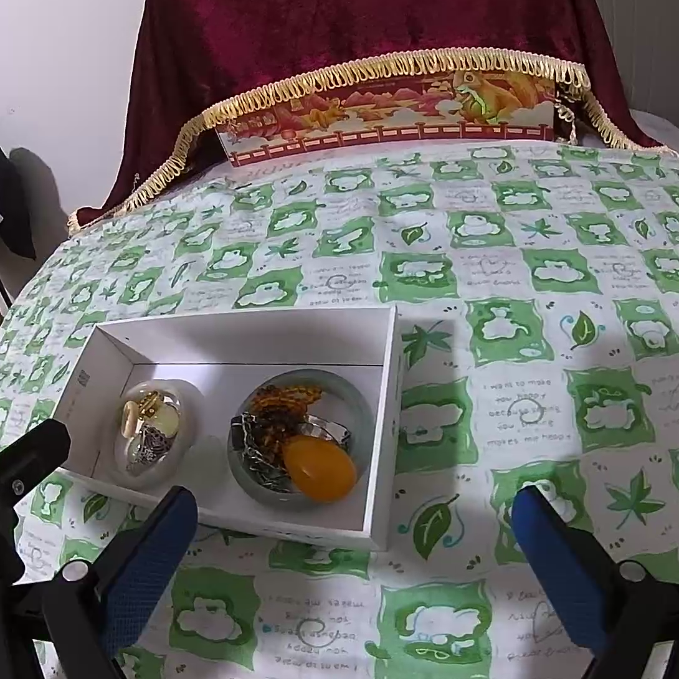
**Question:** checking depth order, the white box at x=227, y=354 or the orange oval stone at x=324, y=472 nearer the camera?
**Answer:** The orange oval stone.

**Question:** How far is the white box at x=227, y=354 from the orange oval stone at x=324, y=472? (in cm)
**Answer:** 9.7 centimeters.

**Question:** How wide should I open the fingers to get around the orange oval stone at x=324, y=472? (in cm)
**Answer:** 3.2 centimeters.

